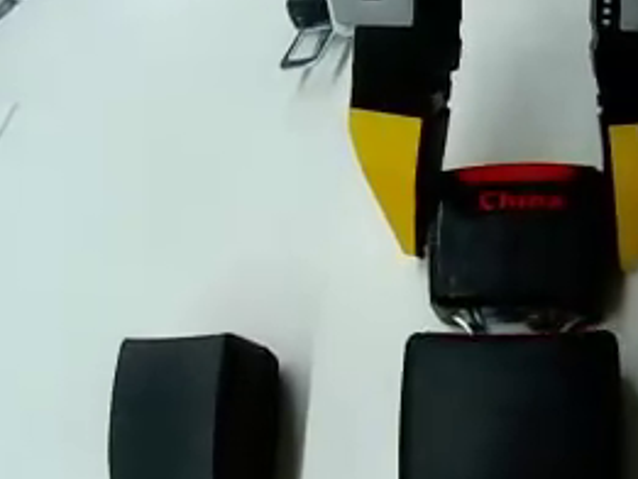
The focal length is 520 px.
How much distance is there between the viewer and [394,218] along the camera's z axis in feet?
0.505

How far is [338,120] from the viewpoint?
21.1cm

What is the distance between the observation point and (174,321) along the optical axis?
0.194 meters

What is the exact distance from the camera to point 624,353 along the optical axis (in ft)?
0.400

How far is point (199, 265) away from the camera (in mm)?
202

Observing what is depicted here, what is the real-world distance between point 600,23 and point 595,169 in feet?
0.139

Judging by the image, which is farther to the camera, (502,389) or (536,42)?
(536,42)

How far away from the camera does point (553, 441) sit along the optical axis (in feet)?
0.297

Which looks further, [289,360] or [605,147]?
[289,360]

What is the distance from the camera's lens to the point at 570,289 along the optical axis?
119mm

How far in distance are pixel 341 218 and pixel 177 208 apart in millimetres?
82

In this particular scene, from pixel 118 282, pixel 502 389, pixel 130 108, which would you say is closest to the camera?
pixel 502 389

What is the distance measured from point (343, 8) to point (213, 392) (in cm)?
10.6

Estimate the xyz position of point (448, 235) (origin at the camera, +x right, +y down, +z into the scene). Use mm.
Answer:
(35, -1, 138)

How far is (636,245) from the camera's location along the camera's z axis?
0.406 ft

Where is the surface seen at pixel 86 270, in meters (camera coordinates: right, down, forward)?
(-0.115, 0.011, 0.235)

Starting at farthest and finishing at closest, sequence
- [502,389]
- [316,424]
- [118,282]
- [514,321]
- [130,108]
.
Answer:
[130,108], [118,282], [316,424], [514,321], [502,389]

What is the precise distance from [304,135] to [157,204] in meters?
0.076

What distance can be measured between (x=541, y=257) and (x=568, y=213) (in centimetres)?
1.4

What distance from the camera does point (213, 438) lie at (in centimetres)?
13.2

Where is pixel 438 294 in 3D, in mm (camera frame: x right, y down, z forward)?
(32, 15, 137)

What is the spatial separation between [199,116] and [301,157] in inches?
3.08
